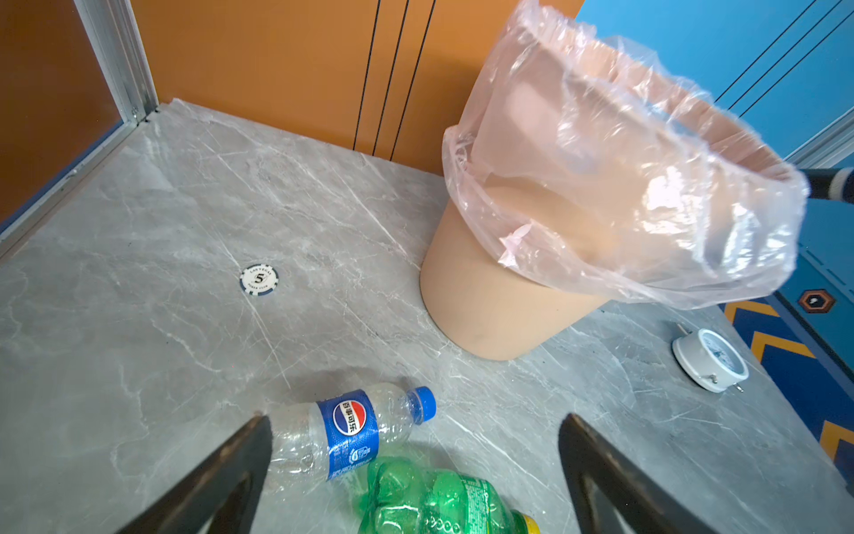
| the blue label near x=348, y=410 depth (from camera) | 245 millimeters |
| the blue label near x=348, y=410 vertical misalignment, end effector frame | Down 123 millimeters |
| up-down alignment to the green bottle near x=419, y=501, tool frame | Down 153 millimeters |
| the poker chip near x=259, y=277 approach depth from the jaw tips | 244 millimeters |
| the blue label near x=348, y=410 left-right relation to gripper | Left |
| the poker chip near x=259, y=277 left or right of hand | Left |
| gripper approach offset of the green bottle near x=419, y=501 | 59 millimeters |
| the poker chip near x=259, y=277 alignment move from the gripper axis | Left 178 millimeters, down 83 millimeters |
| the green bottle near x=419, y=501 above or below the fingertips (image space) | Below |
